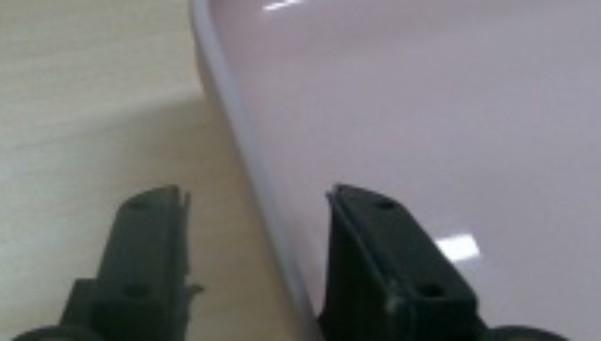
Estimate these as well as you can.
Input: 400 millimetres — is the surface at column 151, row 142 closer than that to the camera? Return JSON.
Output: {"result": true}
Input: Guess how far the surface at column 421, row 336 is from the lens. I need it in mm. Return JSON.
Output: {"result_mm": 78}
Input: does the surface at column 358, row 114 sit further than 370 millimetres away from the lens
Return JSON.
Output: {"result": false}
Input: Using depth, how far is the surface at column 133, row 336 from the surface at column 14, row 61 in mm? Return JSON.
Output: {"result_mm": 148}
